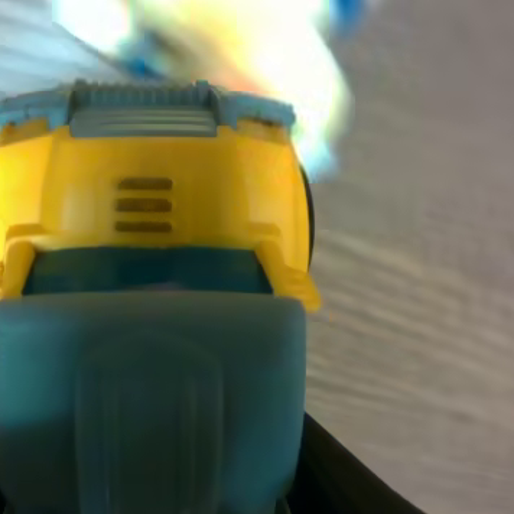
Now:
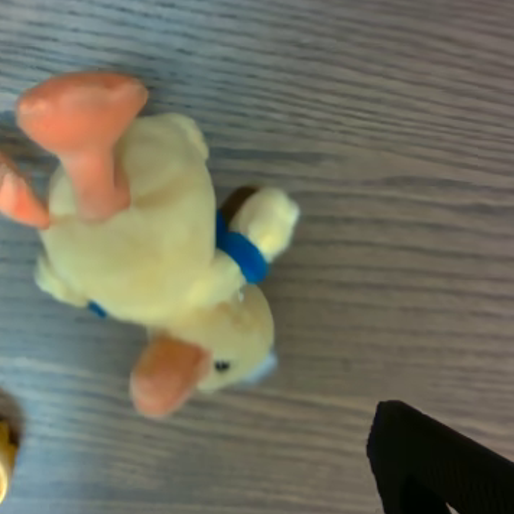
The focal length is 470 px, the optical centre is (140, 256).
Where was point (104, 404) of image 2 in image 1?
hidden
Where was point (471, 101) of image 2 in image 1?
out of view
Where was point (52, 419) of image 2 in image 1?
hidden
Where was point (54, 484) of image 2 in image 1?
hidden
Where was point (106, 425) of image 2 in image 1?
hidden
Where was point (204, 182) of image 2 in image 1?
out of view
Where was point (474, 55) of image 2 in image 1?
out of view
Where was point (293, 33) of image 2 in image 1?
out of view
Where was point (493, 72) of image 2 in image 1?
out of view
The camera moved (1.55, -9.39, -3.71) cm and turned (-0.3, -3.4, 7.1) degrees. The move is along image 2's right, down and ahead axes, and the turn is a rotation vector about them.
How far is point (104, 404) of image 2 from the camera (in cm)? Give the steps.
Match in image 1: hidden, so can't triangulate
Depth by eye: about 24.0 cm
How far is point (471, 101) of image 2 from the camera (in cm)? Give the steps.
Match in image 1: out of view, so can't triangulate
Depth by eye: about 19.7 cm
